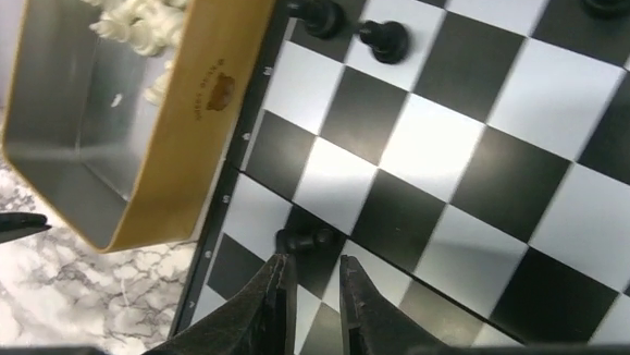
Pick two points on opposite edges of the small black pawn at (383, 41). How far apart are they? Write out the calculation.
True span ≈ 1.5 cm
Edge pixels: (383, 62), (384, 23)
Span in pixels = √((384 − 383)² + (62 − 23)²) = 39 px
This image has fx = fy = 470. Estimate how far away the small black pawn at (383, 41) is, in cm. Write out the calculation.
Distance from the camera = focal length × true span ÷ span in pixels = 470 × 1.5 ÷ 39 = 18.1 cm
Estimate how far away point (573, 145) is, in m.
0.154
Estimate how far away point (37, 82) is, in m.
0.271
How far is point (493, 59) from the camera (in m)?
0.165
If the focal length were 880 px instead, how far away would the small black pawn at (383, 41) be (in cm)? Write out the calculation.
Distance from the camera = focal length × true span ÷ span in pixels = 880 × 1.5 ÷ 39 = 33.8 cm
